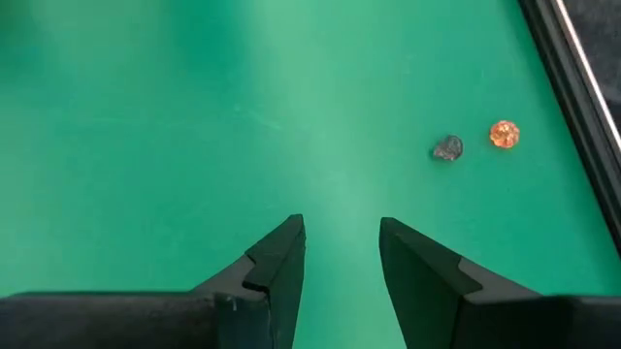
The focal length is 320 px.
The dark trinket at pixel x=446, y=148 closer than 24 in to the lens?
Yes.

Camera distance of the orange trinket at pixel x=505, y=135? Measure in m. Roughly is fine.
0.28 m.

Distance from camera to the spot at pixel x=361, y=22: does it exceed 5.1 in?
Yes.

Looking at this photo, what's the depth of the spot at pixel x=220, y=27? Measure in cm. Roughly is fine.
The depth is 30 cm.

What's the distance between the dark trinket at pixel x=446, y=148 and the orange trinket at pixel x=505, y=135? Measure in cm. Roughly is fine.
Just about 6 cm.

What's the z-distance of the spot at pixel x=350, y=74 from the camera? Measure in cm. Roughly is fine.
About 29 cm.

